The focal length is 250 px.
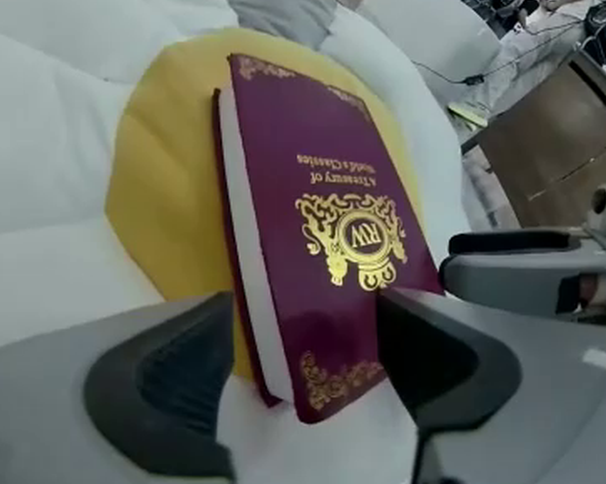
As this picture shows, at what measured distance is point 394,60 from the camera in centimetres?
36.1

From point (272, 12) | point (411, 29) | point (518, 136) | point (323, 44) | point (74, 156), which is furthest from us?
point (411, 29)

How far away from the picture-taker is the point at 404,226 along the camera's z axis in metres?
0.184

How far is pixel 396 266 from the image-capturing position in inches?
6.60

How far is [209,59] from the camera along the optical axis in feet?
0.621

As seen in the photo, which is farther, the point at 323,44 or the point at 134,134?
the point at 323,44

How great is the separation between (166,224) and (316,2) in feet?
1.651

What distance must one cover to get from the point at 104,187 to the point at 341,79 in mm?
292

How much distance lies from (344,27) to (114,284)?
529 millimetres

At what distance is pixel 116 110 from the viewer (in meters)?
0.161

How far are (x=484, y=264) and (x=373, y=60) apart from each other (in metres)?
0.390

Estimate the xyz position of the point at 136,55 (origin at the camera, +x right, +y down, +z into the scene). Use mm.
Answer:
(-168, -171, 176)

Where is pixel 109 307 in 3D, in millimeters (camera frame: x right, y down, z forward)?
(-119, 47, 140)

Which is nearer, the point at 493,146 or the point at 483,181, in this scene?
the point at 493,146

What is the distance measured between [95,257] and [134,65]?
18.0 cm

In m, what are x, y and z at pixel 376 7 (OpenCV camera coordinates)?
(0.651, -1.984, 1.530)

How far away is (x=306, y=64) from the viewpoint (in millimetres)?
259

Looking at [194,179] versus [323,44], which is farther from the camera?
[323,44]

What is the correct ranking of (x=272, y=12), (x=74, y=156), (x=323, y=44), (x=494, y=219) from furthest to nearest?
1. (x=494, y=219)
2. (x=323, y=44)
3. (x=272, y=12)
4. (x=74, y=156)

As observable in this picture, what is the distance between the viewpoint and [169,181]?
0.508 feet

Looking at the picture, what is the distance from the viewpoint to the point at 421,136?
1.090 ft

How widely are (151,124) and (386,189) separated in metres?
0.188

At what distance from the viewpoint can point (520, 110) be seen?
0.737m
